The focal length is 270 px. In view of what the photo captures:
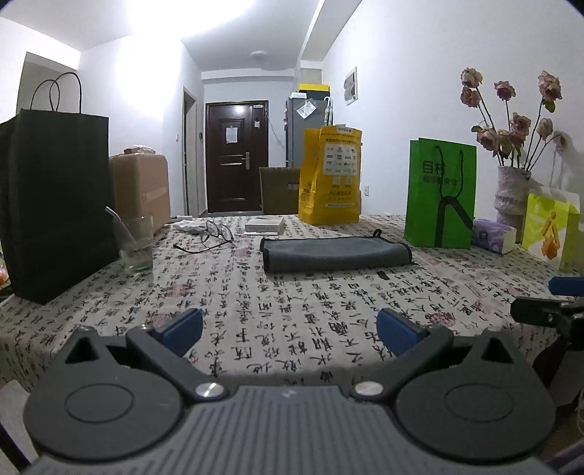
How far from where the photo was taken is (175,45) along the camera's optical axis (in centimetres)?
254.7

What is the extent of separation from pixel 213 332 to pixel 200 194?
465.1 cm

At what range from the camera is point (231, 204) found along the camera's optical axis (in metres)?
4.971

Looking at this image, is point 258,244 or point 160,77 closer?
point 258,244

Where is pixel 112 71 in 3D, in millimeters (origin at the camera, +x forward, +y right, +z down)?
(2274, -2161, -2089)

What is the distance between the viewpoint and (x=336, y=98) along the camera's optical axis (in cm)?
290.7

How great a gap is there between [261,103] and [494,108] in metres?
4.537

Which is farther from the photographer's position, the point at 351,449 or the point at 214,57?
the point at 214,57

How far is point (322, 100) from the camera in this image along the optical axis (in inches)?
124.11

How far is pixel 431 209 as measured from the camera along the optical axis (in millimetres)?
605

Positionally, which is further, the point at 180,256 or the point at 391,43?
the point at 391,43

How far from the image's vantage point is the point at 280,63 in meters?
3.918

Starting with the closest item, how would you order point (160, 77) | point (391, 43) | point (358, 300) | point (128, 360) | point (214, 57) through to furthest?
point (128, 360), point (358, 300), point (391, 43), point (160, 77), point (214, 57)

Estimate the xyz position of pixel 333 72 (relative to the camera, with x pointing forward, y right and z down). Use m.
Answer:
(2.951, 0.539, -2.171)

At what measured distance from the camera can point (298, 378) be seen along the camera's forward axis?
0.242m

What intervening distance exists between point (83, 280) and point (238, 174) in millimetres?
4674

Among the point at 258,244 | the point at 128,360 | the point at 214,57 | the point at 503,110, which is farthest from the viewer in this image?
the point at 214,57

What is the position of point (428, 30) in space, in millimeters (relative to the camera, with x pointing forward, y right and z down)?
(1021, 769, -1190)

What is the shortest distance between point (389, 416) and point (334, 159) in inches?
31.06

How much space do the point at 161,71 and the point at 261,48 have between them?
1.659 m

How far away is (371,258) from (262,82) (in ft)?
16.436

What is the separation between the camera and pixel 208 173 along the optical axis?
479.9 cm

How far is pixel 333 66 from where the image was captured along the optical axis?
112.73 inches
